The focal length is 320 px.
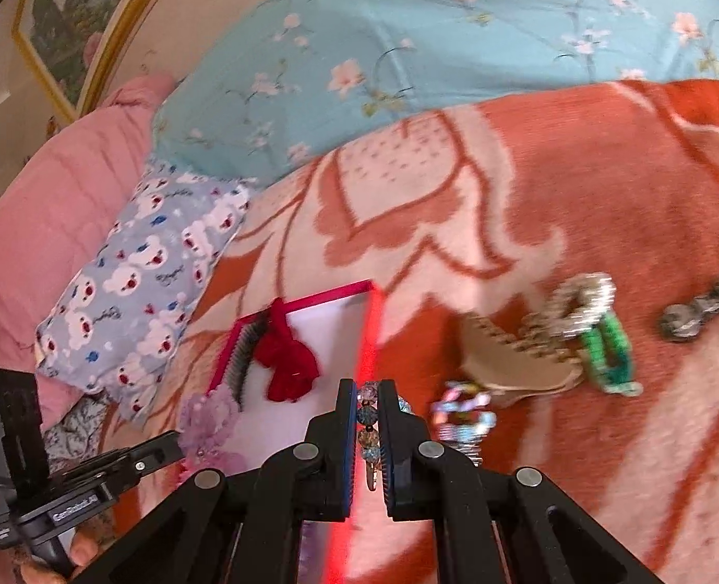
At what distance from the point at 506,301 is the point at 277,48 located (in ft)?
1.648

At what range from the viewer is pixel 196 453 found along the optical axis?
177mm

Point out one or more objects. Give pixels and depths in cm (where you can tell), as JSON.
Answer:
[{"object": "bear-print pillow", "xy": [148, 280], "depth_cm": 49.0}, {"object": "coloured bead bracelet", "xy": [462, 406]}, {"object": "green bracelet", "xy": [610, 354]}, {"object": "pearl bracelet", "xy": [584, 296]}, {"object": "metal watch", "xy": [699, 306]}, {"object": "crystal bead bracelet", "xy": [369, 417]}]

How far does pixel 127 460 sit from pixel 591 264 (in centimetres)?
38.3

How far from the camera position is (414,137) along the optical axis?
0.422m

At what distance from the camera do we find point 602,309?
0.181m

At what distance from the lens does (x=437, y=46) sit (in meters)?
0.347

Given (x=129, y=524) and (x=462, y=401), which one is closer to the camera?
(x=462, y=401)

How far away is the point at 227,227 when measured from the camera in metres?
0.630

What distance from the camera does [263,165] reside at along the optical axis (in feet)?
2.006

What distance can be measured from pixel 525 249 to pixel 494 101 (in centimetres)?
22.0

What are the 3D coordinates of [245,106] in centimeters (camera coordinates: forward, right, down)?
(50.5, -21.3, -34.9)

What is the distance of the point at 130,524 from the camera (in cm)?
29.8

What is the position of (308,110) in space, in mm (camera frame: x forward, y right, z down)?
(486, -88, -311)

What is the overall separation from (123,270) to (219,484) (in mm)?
572

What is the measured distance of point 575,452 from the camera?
0.148 meters

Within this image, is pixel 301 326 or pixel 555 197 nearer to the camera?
pixel 555 197
